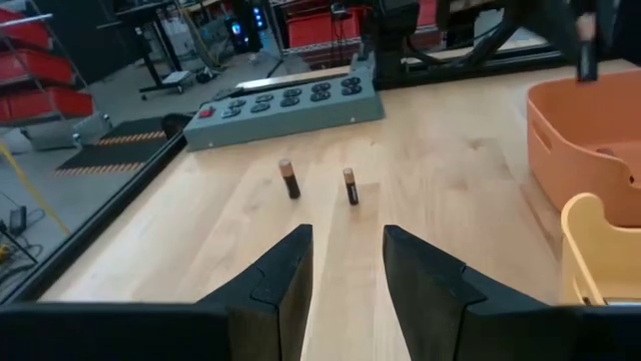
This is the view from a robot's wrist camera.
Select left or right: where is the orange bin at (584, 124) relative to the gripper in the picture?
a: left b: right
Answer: b
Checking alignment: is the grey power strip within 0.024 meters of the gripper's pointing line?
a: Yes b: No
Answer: a
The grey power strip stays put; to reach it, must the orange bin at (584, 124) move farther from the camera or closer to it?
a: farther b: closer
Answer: a
